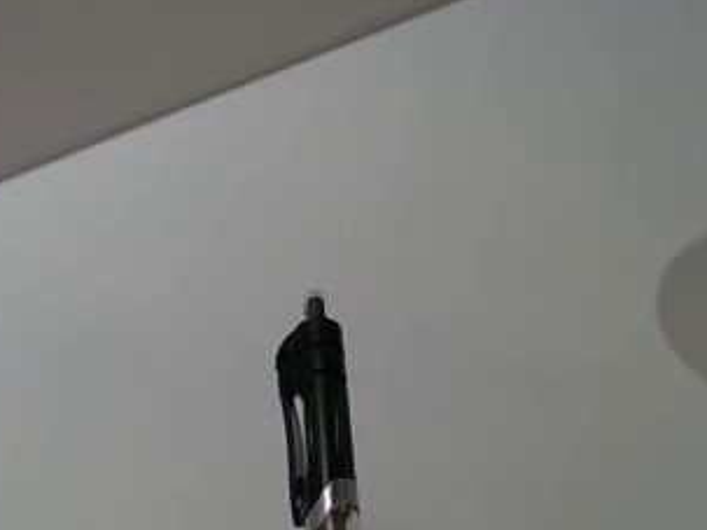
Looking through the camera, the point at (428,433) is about 0.281 m away.
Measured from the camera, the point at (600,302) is 0.315 m away.
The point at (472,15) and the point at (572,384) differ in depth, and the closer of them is the point at (572,384).
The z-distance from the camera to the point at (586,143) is 0.377 m.
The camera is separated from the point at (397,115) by 0.402 m.
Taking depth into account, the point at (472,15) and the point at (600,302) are 0.193 m apart.
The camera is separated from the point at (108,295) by 0.334 m.
